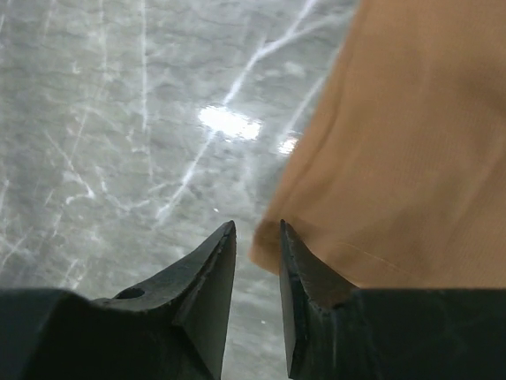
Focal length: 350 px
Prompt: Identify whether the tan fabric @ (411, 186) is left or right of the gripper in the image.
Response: right

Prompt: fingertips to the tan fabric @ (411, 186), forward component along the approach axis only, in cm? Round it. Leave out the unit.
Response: 1

